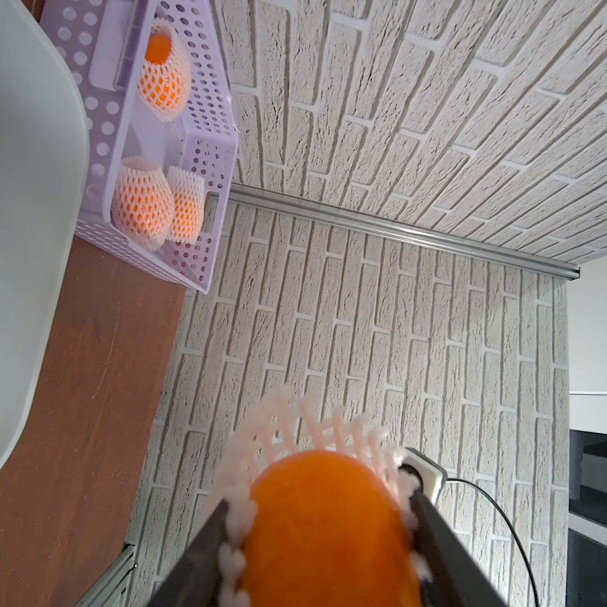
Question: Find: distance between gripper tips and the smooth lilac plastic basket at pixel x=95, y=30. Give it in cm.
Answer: Around 33 cm.

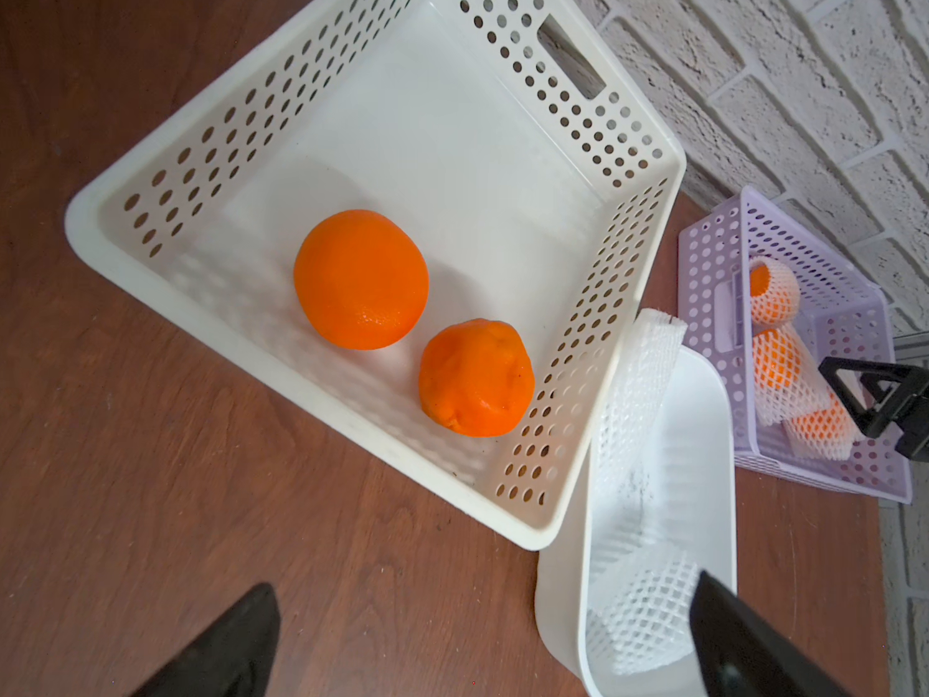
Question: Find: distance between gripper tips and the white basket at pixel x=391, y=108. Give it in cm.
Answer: Around 33 cm.

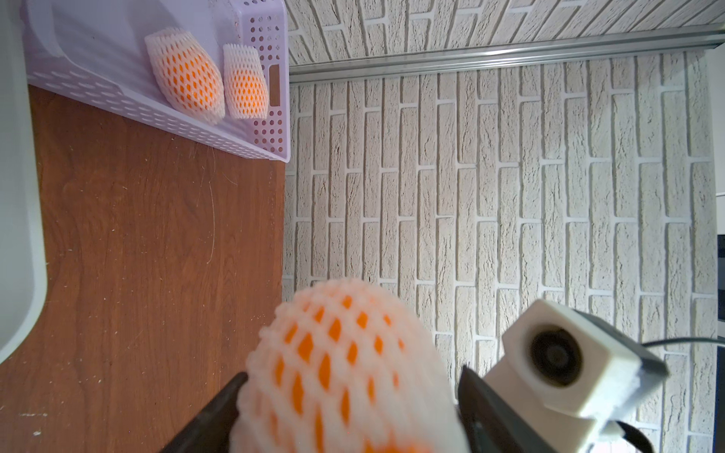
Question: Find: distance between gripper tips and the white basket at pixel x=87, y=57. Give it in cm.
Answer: Around 34 cm.

